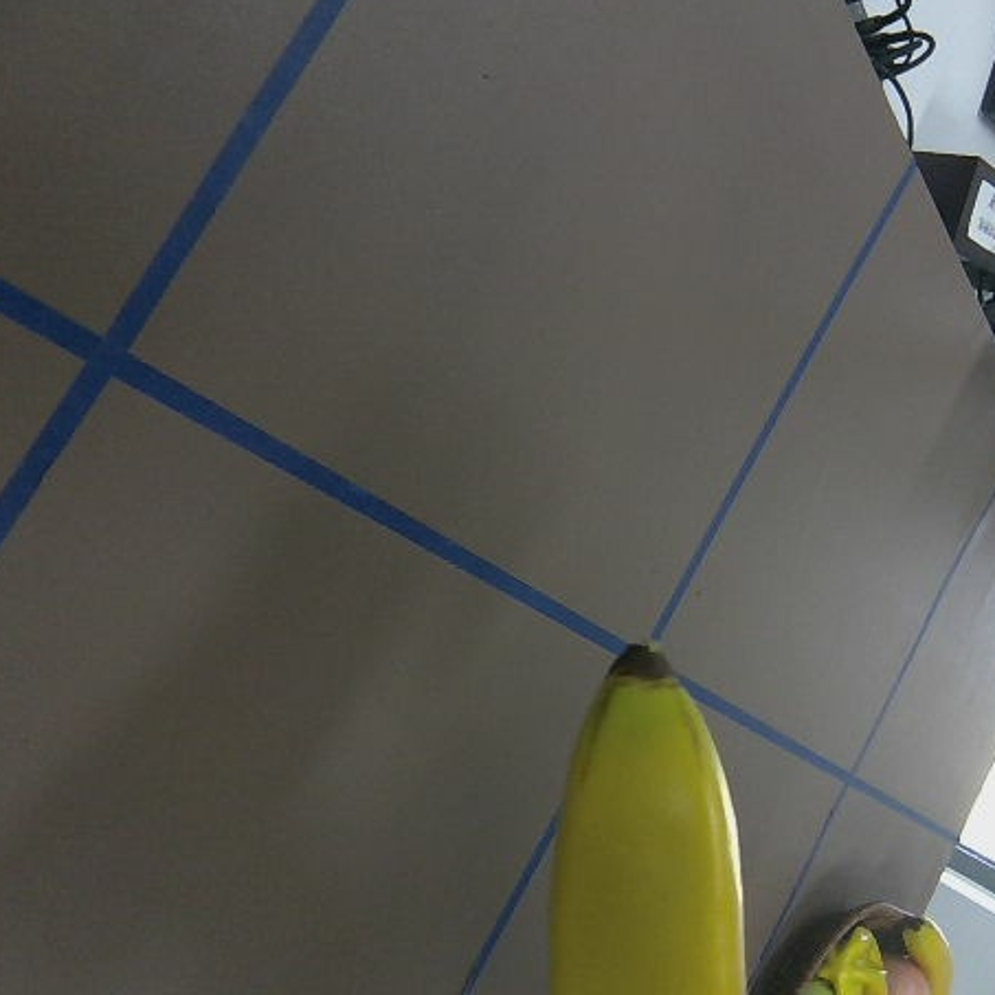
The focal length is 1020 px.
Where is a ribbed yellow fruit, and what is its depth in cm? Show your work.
Pixel: (649, 895)
Edges: (561, 820), (732, 820)
Span in the image = 732 − 561 = 171 px
Physical span ≈ 3.1 cm
Depth = focal length × physical span ÷ span in the image = 1020 × 3.1 ÷ 171 = 18.5 cm
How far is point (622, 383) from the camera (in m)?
0.56
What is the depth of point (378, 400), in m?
0.45
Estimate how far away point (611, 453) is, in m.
0.57
